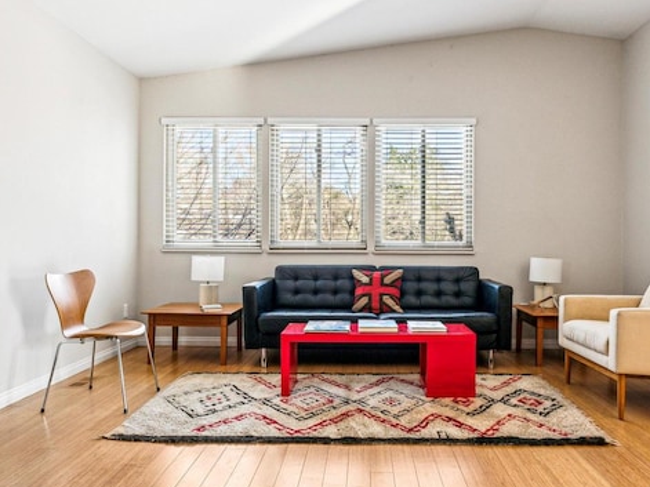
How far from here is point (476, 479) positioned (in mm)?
2223

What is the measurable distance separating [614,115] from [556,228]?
1.30 metres

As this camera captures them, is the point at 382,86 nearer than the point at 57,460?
No

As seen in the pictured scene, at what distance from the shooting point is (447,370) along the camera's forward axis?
3429mm

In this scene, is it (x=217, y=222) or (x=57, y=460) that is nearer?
(x=57, y=460)

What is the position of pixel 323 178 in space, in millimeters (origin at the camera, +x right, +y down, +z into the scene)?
(-5, -674, 5595)

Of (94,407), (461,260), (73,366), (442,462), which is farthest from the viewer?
(461,260)

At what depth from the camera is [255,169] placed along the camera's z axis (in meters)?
5.66

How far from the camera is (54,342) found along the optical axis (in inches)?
164

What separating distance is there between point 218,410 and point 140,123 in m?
3.58

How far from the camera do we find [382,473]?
231 centimetres

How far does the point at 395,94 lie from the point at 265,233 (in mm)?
1973

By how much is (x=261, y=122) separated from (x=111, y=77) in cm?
143

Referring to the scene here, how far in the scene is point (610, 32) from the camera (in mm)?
5179

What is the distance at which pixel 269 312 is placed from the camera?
473cm

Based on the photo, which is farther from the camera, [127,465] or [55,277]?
[55,277]

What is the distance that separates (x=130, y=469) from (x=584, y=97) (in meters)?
5.23

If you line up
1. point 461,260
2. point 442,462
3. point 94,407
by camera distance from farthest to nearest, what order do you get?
point 461,260 → point 94,407 → point 442,462

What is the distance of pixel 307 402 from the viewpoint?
3411 millimetres

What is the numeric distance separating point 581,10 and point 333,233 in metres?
3.14

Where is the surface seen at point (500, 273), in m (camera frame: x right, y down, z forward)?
(1.81, 0.31, 5.35)

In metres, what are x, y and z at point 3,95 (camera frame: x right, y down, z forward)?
(-2.06, -0.94, 3.62)

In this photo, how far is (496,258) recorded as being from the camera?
17.6 ft
